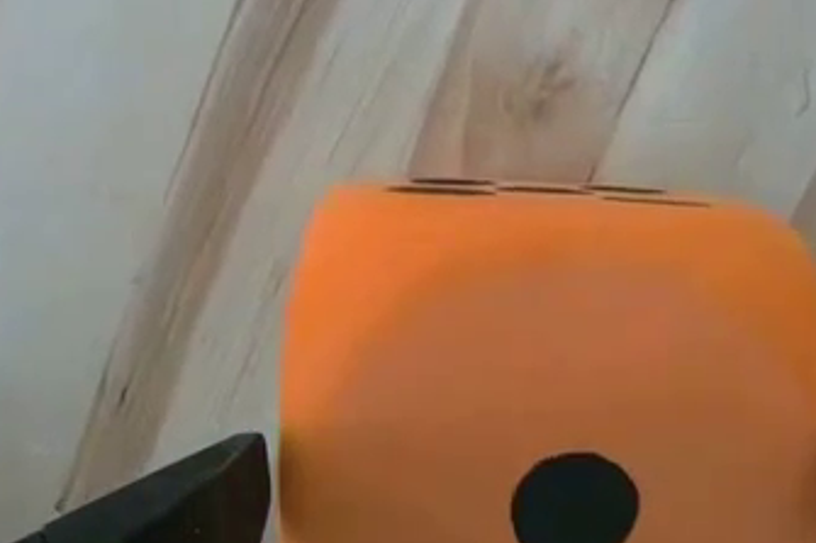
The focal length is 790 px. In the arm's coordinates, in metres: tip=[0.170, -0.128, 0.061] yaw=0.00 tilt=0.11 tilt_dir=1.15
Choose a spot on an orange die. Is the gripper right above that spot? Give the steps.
Orange die: pixel (559, 376)
Going straight down, the gripper lands at: (554, 460)
Error right in the image ≈ 0.000 m
Error up in the image ≈ 0.013 m
Image right, in the arm's axes = (cos(yaw), sin(yaw)) = (cos(0.00), sin(0.00)) = (1.000, 0.000)
Image up, in the arm's axes = (-sin(yaw), cos(yaw)) = (0.000, 1.000)
Move = error right × image right + error up × image up = 0.000 × (1.000, 0.000) + 0.013 × (0.000, 1.000) = (0.000, 0.013) m
Target = tip + move = (0.170, -0.128) + (0.000, 0.013) = (0.170, -0.115) m
Distance to move = √(0.000² + 0.013²) = 0.013 m
Lined up (within 0.02 m)? 0.013 < 0.02, so yes
